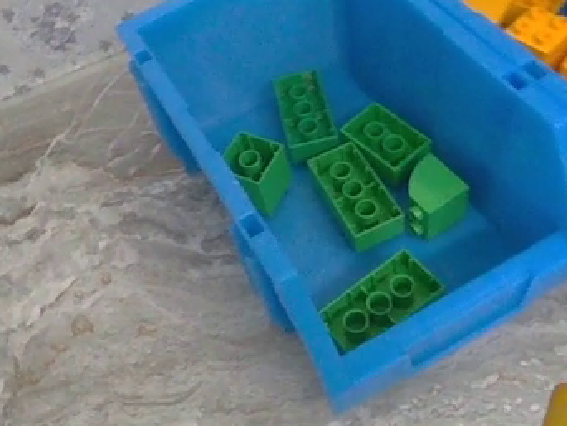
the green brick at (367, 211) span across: 34 mm
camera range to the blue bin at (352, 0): 410 mm
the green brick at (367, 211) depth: 392 mm
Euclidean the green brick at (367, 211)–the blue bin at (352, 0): 133 mm
